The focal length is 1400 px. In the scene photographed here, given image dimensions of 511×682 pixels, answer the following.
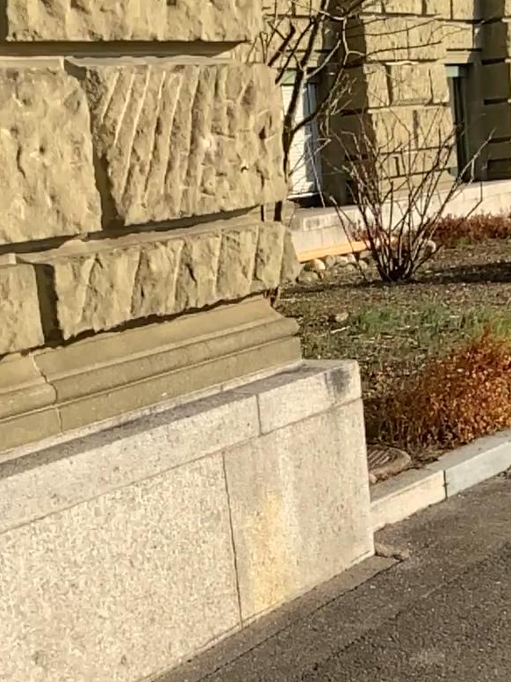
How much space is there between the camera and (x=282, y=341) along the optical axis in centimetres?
461

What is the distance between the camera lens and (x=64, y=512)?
3.64 m

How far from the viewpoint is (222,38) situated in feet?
14.4

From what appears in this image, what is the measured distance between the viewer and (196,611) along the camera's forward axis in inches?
162

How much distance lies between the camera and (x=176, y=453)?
4002 millimetres

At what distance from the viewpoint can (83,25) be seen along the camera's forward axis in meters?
3.90

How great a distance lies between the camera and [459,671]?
12.3 ft

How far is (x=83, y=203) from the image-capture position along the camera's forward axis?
154 inches
